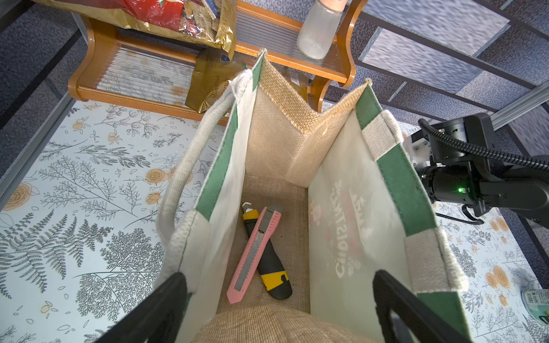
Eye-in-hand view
(1) If a second camera were placed far out along the first camera's view direction, facing back at it, which object would it see as closer, the white strap handle @ (x=233, y=93) or the black-and-yellow knife @ (x=273, y=274)?
Solution: the black-and-yellow knife
(2) In standard image coordinates, where y grows downward, which of the black-and-yellow knife @ (x=273, y=274) or the white strap handle @ (x=233, y=93) has the smaller y value?
Solution: the white strap handle
(3) If a robot cleared objects in order of distance from the camera, nearest first, would the black-and-yellow knife @ (x=273, y=274) be cleared before the white strap handle @ (x=233, y=93)?
Solution: no
